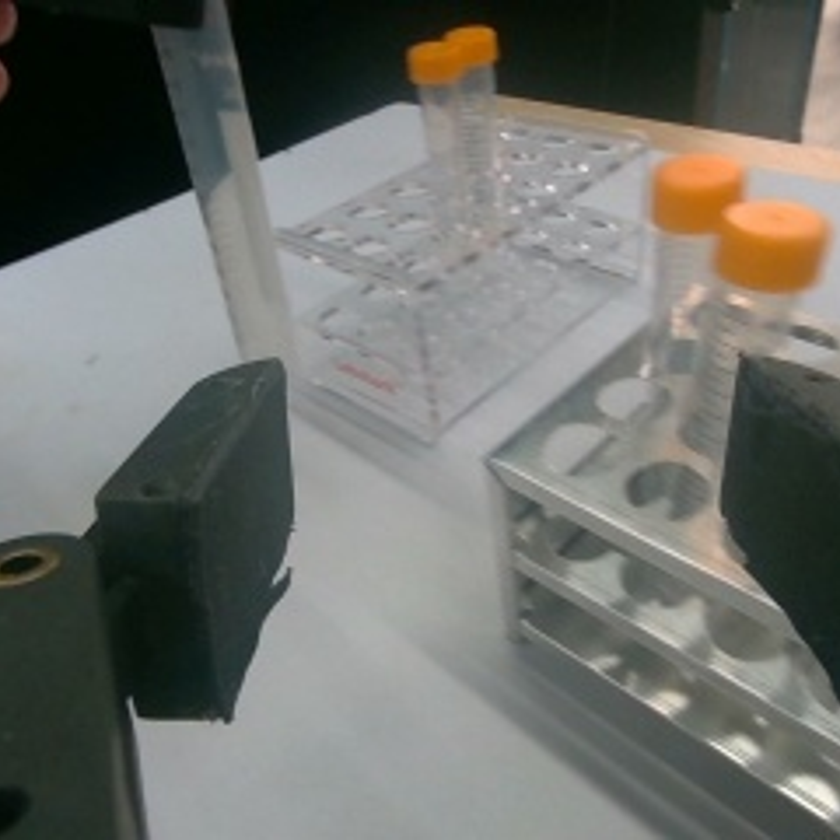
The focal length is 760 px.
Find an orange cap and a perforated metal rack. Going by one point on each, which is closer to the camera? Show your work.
Orange cap: at (778, 232), depth ≈ 14.4 cm
Perforated metal rack: at (638, 600), depth ≈ 18.6 cm
Comparison: 14.4 < 18.6
Closer: orange cap
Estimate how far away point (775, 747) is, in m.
0.182
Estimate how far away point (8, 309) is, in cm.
43.1
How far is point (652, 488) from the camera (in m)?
0.174
